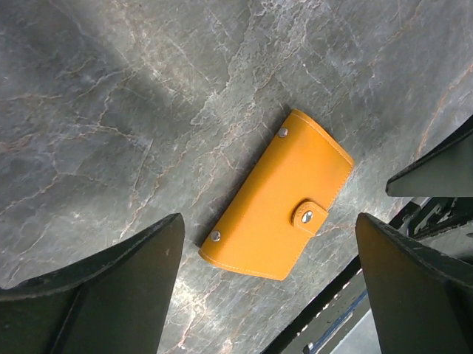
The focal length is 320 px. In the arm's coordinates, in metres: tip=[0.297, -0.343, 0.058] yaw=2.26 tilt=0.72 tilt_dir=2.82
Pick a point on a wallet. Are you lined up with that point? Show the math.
Wallet: pixel (273, 217)
Where the gripper would land if lowered vertically: (218, 176)
Offset right in the picture ≈ 0.028 m
Offset up in the picture ≈ -0.032 m
Picture right, in the arm's axes = (cos(yaw), sin(yaw)) = (cos(2.26), sin(2.26)) = (-0.636, 0.772)
Picture up, in the arm's axes = (-sin(yaw), cos(yaw)) = (-0.772, -0.636)
Move = offset right * picture right + offset up * picture up = 0.028 * (-0.636, 0.772) + (-0.032) * (-0.772, -0.636) = (0.007, 0.042) m
Goal = tip + move = (0.297, -0.343) + (0.007, 0.042) = (0.304, -0.301) m
Distance to move = sqrt(0.007^2 + 0.042^2) = 0.043 m
Lined up (within 0.02 m)? 0.043 >= 0.02, so no
